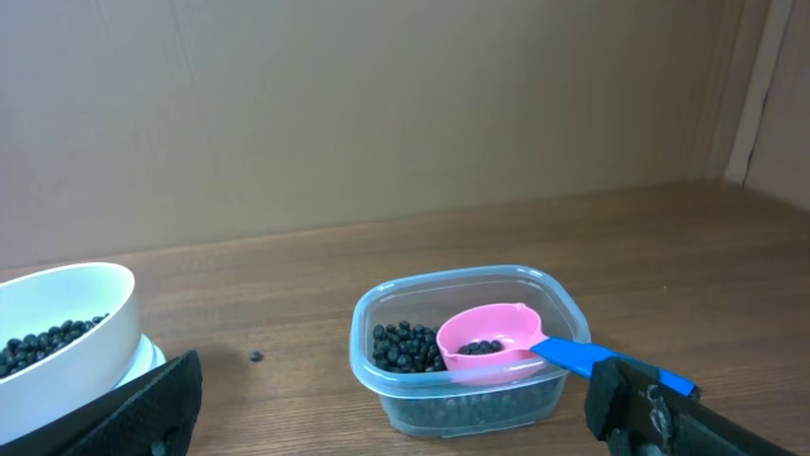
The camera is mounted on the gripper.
| the white bowl @ (77, 291) side relative to gripper (left/right) | left |
| the pink scoop @ (508, 323) side relative to gripper (left/right) | right |
| sensor-to-white bowl @ (77, 291) distance | 37.0 centimeters |
| the pink scoop @ (508, 323) approach depth from the fingertips | 18.6 centimeters |
